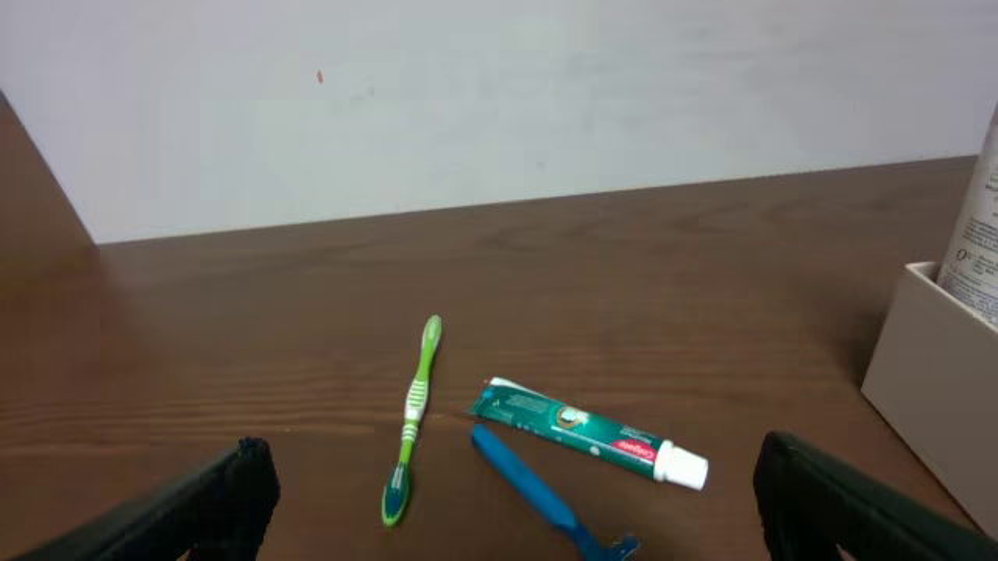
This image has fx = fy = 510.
How far are the tips of the gripper jaws from the toothbrush at (396,488)?
Answer:
0.204 m
lateral offset of the teal toothpaste tube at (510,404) from the gripper fingers?
Answer:
Right by 0.005 m
From the tips of the fingers, how far is it to the blue razor?
Answer:
0.196 m
How far forward must the end effector still travel before its fingertips draw even with the teal toothpaste tube?
Answer:
0.179 m
